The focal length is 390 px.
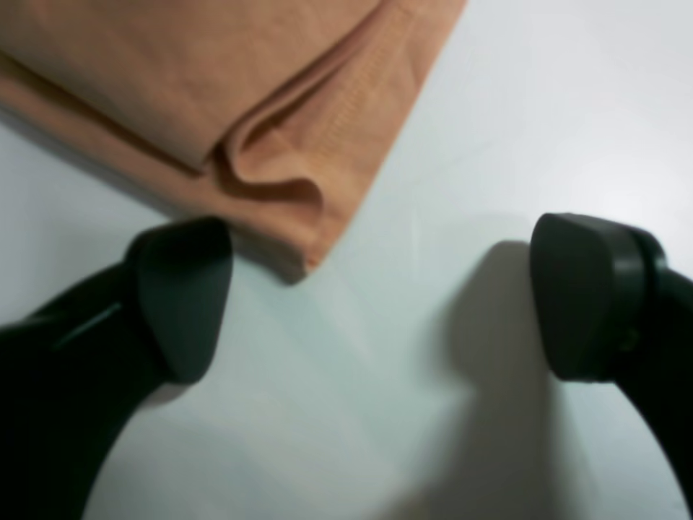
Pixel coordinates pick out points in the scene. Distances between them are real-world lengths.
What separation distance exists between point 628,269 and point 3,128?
0.179 meters

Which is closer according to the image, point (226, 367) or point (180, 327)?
point (180, 327)

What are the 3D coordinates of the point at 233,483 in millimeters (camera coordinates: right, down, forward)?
(-31, 62, 112)

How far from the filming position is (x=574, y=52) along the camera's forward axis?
0.125 m

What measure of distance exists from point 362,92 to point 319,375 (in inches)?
3.42

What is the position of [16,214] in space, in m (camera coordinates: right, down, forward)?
(-0.100, -0.014, 0.131)

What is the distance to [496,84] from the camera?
126 mm

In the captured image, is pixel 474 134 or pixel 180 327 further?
pixel 474 134

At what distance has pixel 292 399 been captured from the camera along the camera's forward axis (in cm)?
11.4

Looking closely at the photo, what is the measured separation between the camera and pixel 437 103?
12.7 cm

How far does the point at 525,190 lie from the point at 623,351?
65 millimetres

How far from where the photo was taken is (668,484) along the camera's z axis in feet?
0.319

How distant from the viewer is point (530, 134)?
4.76 inches

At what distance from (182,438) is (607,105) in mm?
167

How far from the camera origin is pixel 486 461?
10.4cm

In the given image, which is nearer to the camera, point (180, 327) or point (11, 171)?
point (180, 327)

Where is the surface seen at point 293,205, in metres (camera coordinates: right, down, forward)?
(-0.015, -0.016, 0.116)

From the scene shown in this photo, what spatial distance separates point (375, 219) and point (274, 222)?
30mm

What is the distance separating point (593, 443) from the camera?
0.102 m

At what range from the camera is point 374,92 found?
0.406 feet

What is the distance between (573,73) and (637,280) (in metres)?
0.097
